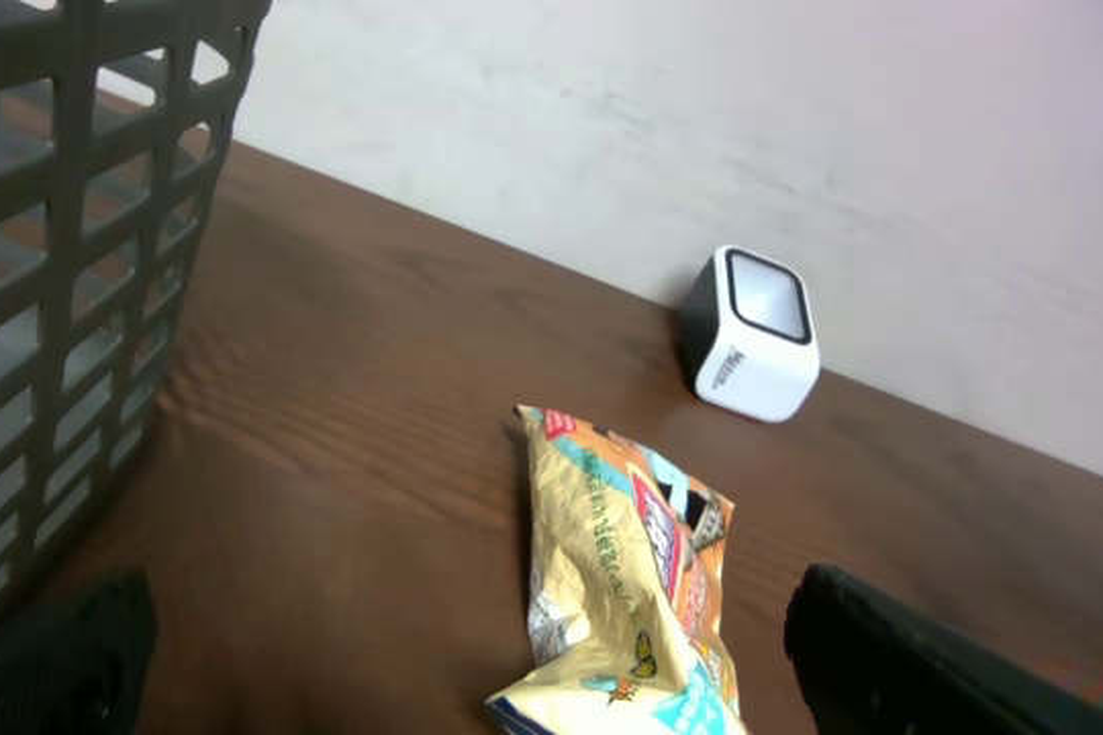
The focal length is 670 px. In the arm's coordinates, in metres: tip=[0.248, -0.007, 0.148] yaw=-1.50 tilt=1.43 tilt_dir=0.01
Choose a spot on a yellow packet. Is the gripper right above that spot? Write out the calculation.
Yellow packet: pixel (632, 676)
Where the gripper would land: below the image
Offset right in the image ≈ 0.097 m
Offset up in the image ≈ 0.060 m
Image right, in the arm's axes = (cos(yaw), sin(yaw)) = (cos(-1.50), sin(-1.50)) = (0.071, -0.997)
Image up, in the arm's axes = (-sin(yaw), cos(yaw)) = (0.997, 0.071)
Move = offset right × image right + offset up × image up = 0.097 × (0.071, -0.997) + 0.060 × (0.997, 0.071) = (0.067, -0.092) m
New position = tip + move = (0.248, -0.007) + (0.067, -0.092) = (0.315, -0.099) m
Length of the move = √(0.067² + (-0.092)²) = 0.114 m
Lined up (within 0.02 m)? 0.114 ≥ 0.02, so no
